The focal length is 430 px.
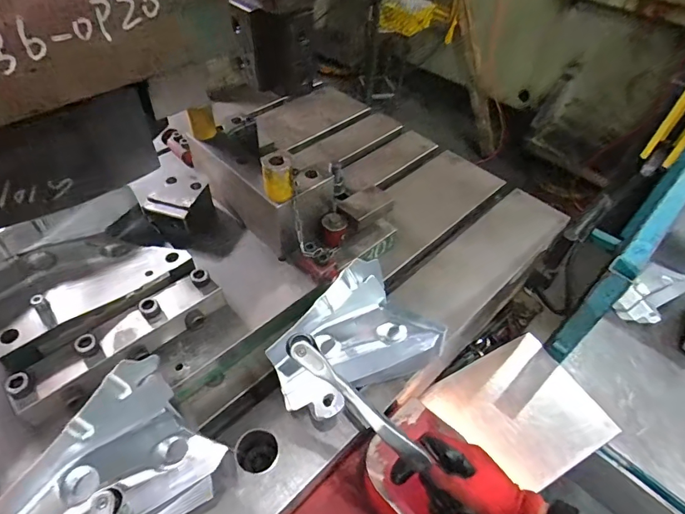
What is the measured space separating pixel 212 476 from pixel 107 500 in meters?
0.10

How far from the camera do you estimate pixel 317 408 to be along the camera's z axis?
51.7 cm

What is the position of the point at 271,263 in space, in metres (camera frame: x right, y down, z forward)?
(-0.110, 0.010, 0.652)

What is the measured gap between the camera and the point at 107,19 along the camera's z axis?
29.6 cm

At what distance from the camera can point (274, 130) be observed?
98.7cm

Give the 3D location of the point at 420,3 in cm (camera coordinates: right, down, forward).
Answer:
(45.6, -148.8, 253.1)

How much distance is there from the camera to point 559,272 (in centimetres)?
89.9

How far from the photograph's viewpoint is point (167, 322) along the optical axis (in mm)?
540

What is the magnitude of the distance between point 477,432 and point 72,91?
82.6 cm

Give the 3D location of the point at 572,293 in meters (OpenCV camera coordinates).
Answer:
(0.485, 0.077, 0.919)

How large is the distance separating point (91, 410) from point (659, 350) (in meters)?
1.27

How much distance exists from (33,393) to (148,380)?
0.12 metres

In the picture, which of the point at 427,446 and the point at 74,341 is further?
the point at 74,341

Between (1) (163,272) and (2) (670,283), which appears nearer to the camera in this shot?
(1) (163,272)

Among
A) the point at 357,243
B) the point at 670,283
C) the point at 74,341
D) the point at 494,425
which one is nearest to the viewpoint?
the point at 74,341

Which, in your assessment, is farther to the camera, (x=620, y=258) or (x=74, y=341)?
(x=620, y=258)

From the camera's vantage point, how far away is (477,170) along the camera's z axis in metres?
0.93

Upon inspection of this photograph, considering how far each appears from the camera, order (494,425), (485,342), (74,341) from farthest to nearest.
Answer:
(485,342), (494,425), (74,341)

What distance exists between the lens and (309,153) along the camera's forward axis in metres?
0.90

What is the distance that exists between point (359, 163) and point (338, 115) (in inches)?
7.20

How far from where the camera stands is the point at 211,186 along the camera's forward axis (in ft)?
2.33

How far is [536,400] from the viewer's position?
2.698 feet

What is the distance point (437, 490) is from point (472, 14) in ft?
8.69
